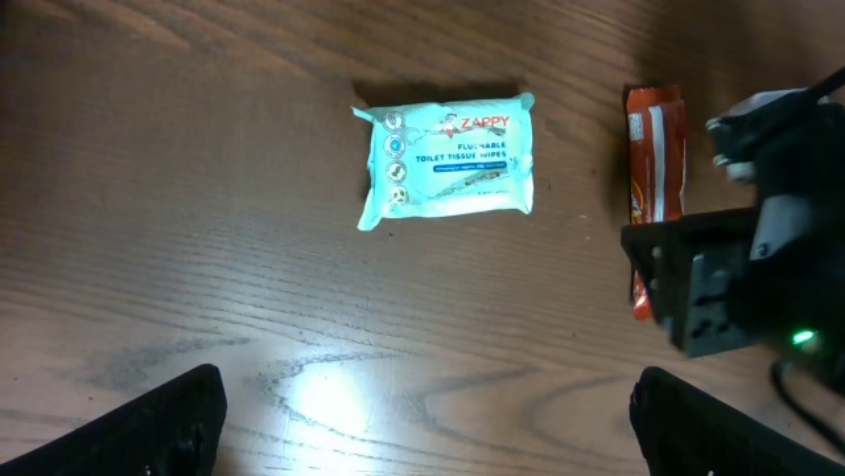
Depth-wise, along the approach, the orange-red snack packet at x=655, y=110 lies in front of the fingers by 27.0 centimetres.
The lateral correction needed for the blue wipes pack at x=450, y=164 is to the right.
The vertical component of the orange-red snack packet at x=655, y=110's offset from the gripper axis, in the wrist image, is 1.6 centimetres up.
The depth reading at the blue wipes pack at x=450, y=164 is 27.5 centimetres.
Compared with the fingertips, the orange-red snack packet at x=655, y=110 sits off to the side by 17.8 centimetres right.
